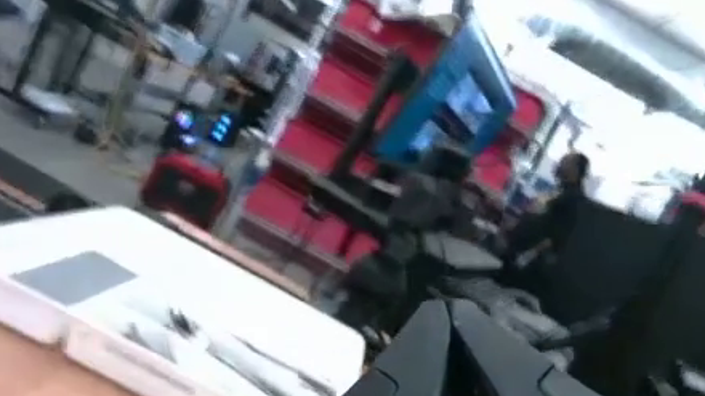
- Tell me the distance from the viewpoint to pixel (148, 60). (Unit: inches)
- 159.1 inches
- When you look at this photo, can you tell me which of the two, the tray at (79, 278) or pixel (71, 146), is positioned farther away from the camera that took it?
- pixel (71, 146)
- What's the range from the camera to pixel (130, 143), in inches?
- 165.2 inches
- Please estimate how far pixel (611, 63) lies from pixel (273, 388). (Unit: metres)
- 4.274 metres
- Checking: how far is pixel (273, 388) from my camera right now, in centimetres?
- 55.7 centimetres
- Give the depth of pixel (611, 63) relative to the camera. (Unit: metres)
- 4.021 metres
